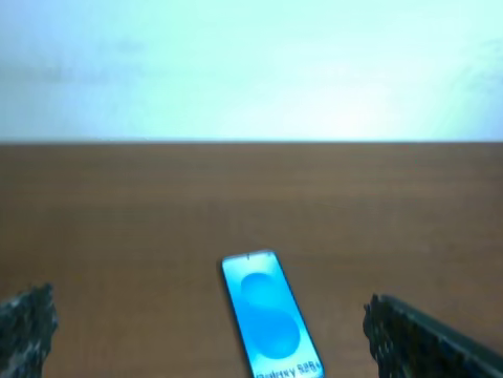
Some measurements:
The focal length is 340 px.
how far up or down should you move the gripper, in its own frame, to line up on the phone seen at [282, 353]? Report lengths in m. Down by 0.239 m
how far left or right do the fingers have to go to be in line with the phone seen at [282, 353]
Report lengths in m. Right by 0.069 m
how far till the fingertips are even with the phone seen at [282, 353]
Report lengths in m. 0.173 m
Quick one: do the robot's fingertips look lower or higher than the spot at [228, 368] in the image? Higher
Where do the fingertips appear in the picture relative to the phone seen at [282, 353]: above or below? Above
